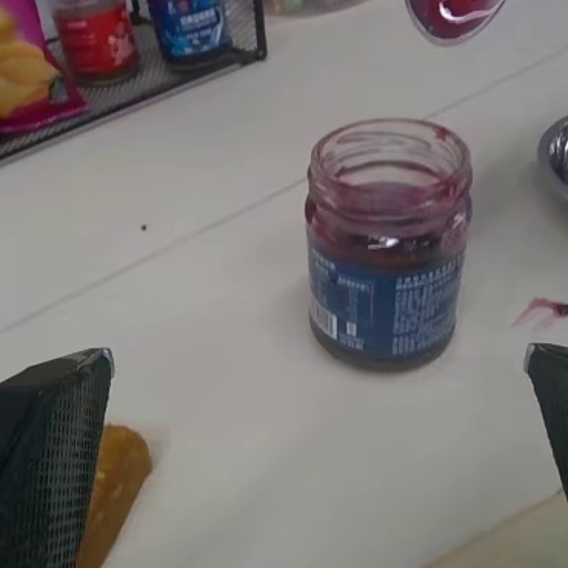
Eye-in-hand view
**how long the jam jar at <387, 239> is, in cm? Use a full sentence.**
Based on the photo, the length of the jam jar at <387, 239> is estimated at 9.0 centimetres.

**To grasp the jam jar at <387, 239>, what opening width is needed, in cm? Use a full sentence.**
From the image, the width of the jam jar at <387, 239> is estimated at 5.3 centimetres.

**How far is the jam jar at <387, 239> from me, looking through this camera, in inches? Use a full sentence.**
The estimated depth of the jam jar at <387, 239> from the camera is 7.5 inches.

